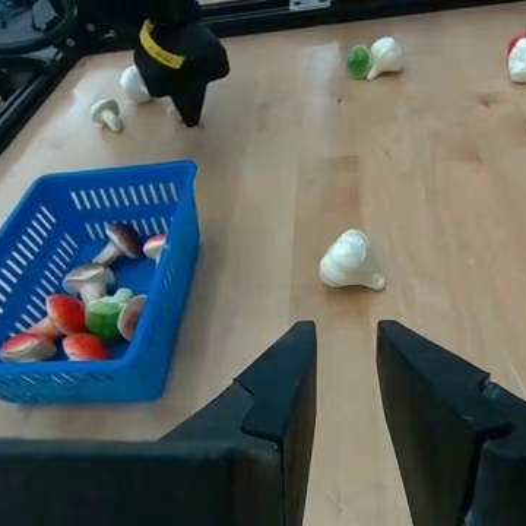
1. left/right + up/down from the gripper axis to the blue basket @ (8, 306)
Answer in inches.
Left 7.2 in / down 2.3 in
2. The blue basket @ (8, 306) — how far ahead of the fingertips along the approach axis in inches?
5.9 in
